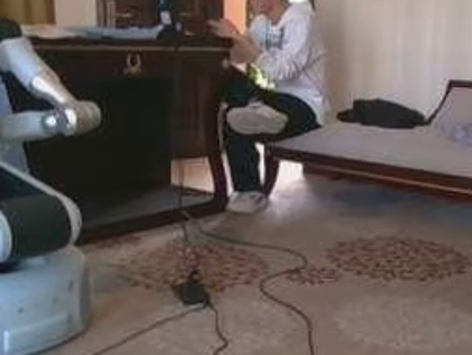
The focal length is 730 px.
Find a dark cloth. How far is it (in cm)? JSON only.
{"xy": [368, 112], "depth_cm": 404.8}
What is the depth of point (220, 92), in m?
3.447
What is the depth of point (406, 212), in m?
3.690
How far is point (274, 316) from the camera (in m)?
2.302
